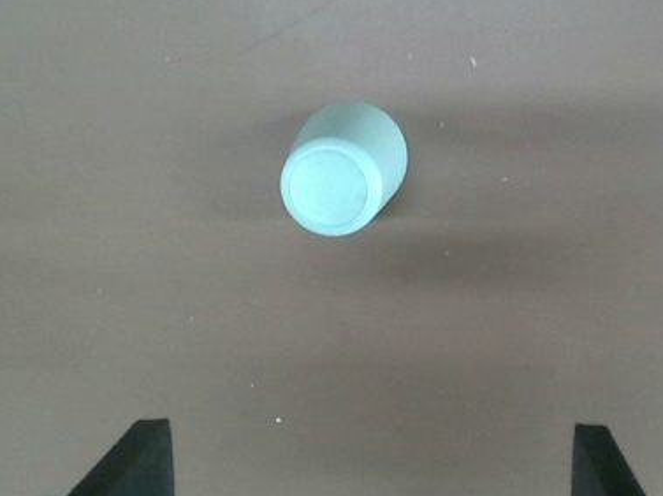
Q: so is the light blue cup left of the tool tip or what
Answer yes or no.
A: Yes.
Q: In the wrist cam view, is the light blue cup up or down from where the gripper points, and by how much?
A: Up 0.052 m.
